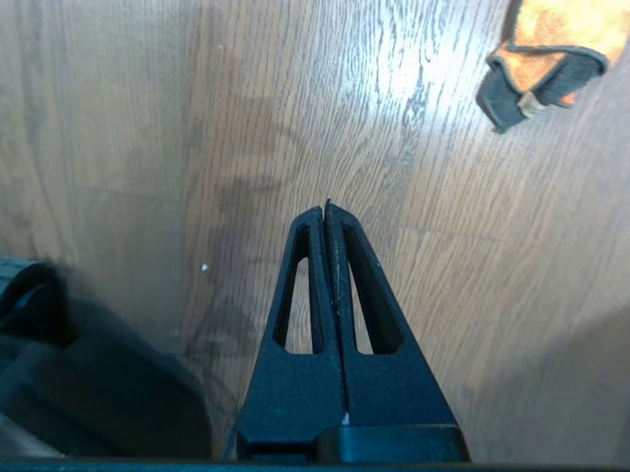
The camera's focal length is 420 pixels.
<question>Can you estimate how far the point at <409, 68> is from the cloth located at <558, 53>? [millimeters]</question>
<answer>The distance is about 134 mm.</answer>
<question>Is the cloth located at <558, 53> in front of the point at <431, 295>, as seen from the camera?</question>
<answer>yep</answer>
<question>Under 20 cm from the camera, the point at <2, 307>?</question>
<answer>nope</answer>
